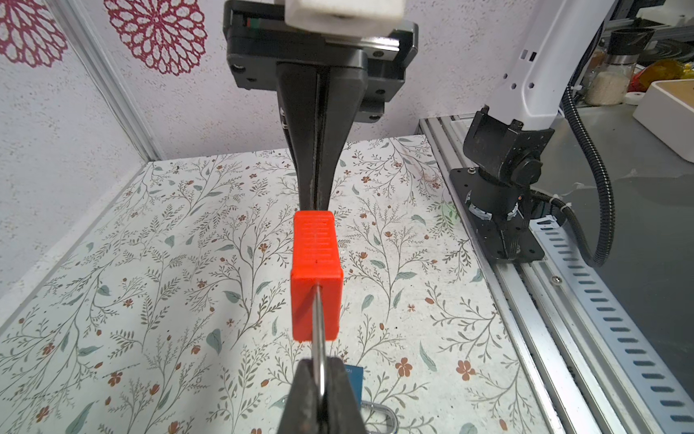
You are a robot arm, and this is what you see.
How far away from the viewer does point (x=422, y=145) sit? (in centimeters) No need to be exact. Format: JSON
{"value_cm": 62}

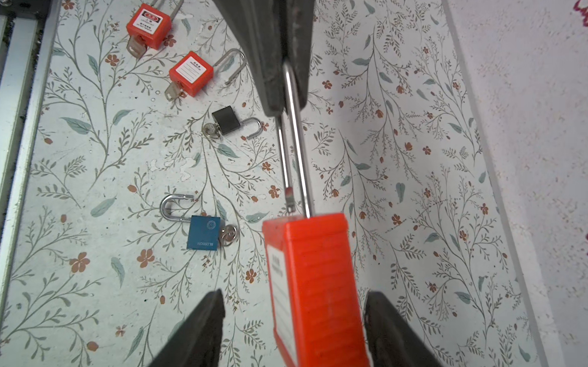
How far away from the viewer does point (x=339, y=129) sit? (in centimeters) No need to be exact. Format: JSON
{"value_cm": 41}

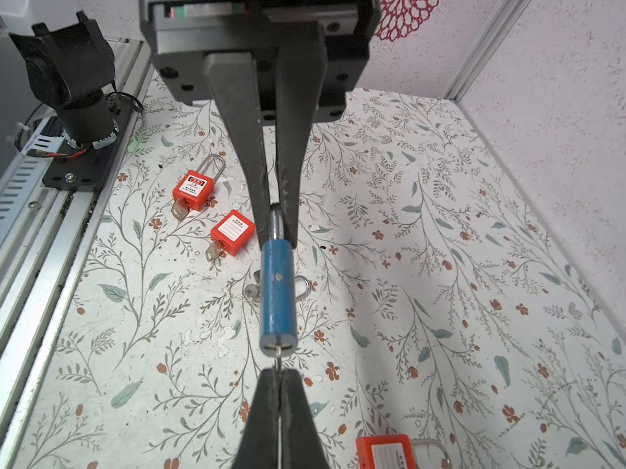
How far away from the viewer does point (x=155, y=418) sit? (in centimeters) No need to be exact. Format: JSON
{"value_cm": 24}

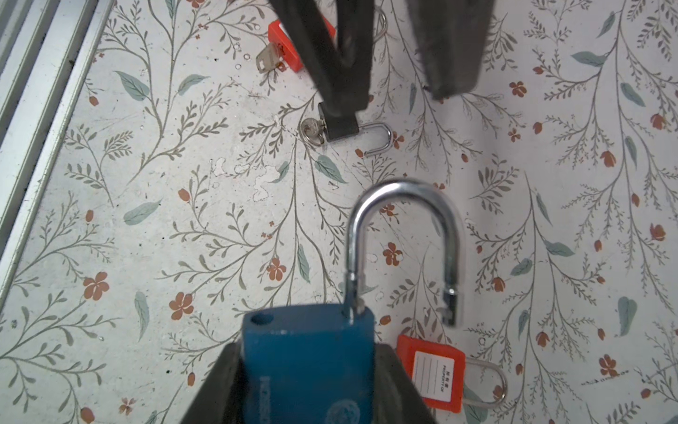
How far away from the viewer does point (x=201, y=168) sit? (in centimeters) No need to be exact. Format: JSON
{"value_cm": 24}

